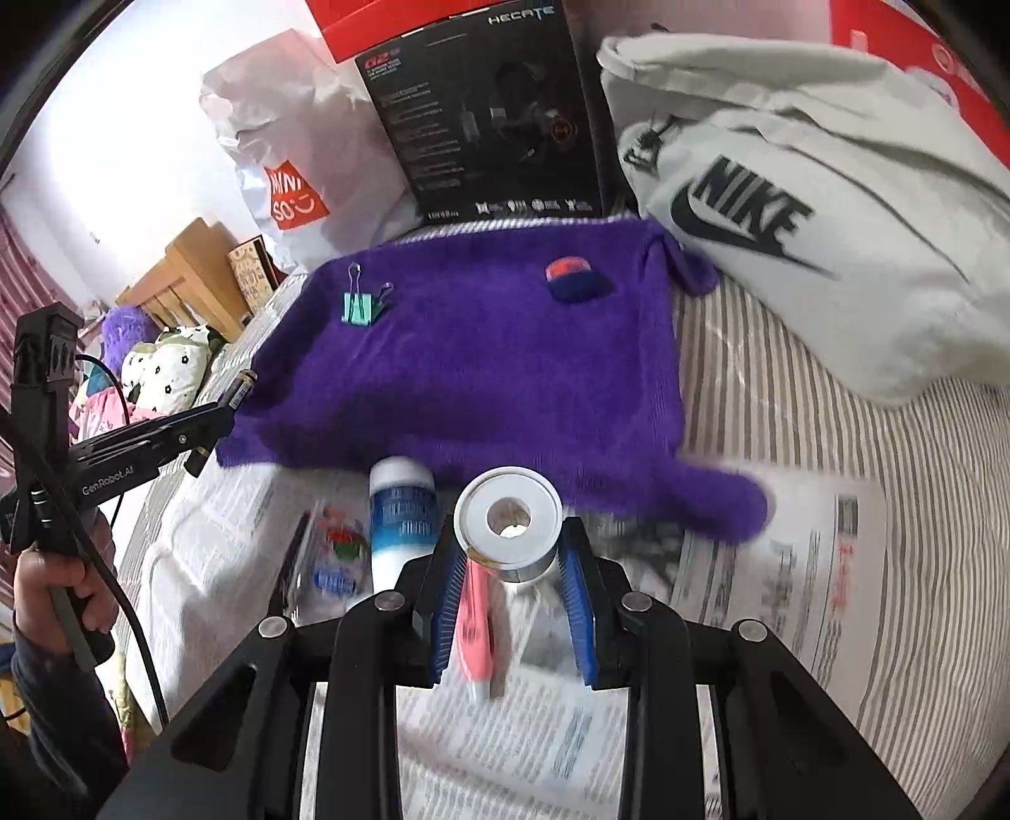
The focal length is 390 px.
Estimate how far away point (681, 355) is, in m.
0.229
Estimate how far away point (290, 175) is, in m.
0.282
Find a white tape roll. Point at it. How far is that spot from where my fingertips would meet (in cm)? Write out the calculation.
Where the fingertips would meet: pixel (516, 536), depth ≈ 12.9 cm
White tape roll: pixel (506, 519), depth ≈ 11.4 cm
Forward = object depth - fingertip depth = 11.4 - 12.9 = -1.5 cm
Right of the fingertips ≈ -0.3 cm
Down from the fingertips ≈ -1.0 cm
Distance = √(forward² + right² + down²) = √((-1.5)² + (-0.3)² + (-1.0)²) = 1.8 cm
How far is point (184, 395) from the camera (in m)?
0.811
